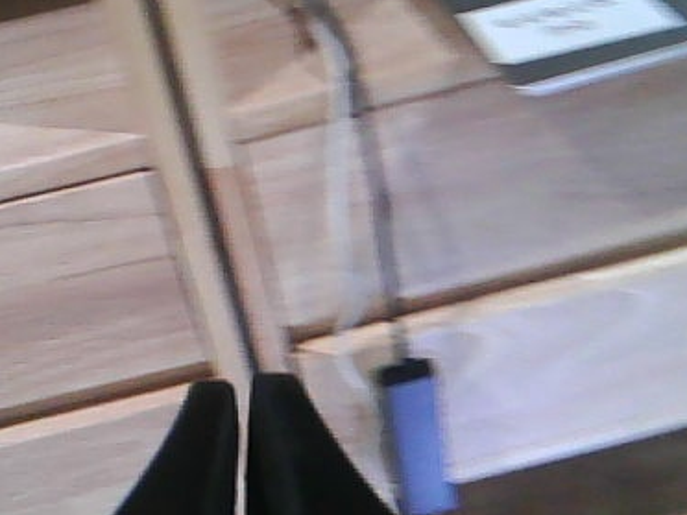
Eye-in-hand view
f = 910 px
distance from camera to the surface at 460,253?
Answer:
approx. 20.0 in
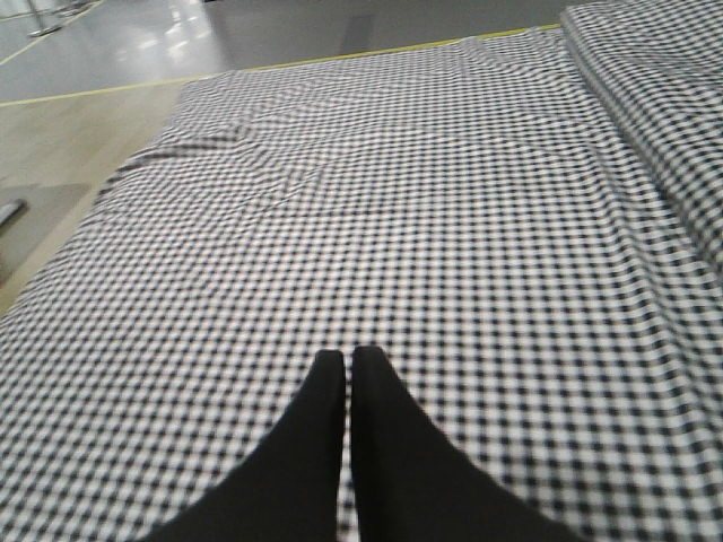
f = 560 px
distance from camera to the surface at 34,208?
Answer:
approx. 92.9 in
